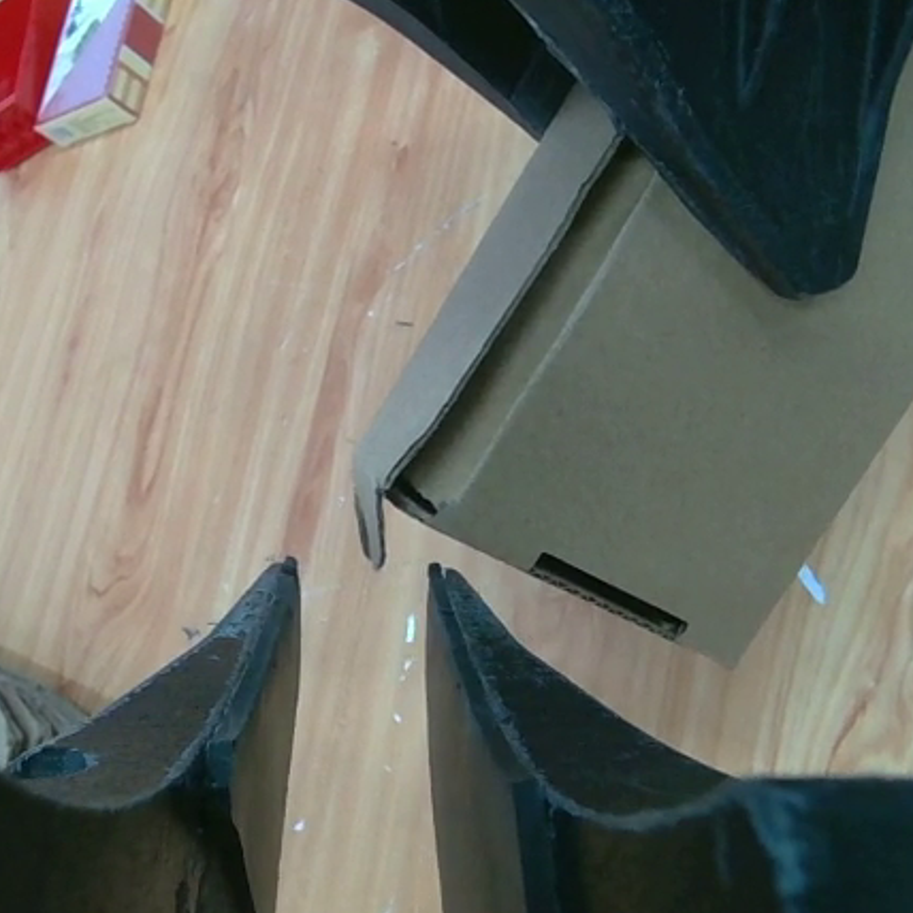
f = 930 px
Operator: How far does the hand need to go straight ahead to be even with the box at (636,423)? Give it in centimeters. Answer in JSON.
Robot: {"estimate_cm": 1.4}
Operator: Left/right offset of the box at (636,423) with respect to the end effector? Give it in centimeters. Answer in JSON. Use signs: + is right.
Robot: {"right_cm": 4.1}
